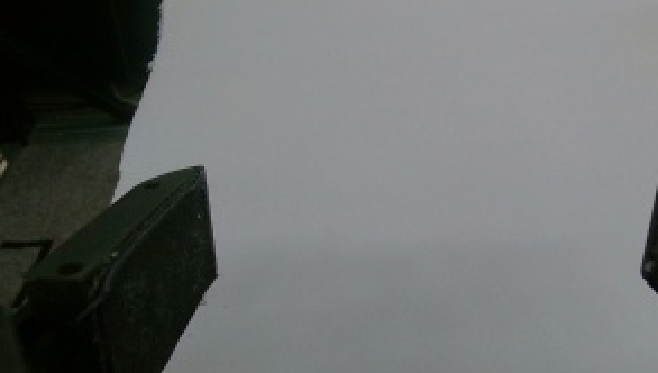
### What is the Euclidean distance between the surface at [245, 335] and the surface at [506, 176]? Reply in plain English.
roughly 14.1 cm

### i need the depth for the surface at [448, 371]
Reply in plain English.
Roughly 15.9 cm from the viewpoint.

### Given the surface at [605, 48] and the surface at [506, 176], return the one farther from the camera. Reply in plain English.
the surface at [605, 48]

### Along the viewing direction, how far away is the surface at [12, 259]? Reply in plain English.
Depth: 96.5 cm.

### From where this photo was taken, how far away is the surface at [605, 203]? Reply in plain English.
About 21.4 cm from the camera.

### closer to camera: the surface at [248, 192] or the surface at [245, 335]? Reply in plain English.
The surface at [245, 335], by the look of it.

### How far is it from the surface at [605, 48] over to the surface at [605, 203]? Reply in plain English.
Around 16.6 cm.

